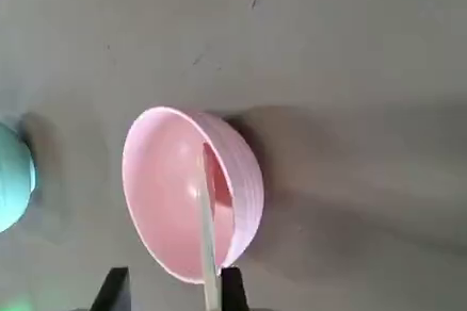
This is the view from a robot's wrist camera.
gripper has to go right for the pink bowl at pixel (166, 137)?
nope
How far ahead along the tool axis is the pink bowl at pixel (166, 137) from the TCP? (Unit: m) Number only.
0.163
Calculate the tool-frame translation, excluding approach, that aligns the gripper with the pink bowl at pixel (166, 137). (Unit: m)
left 0.017 and up 0.037
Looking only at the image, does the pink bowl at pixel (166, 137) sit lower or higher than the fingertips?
higher
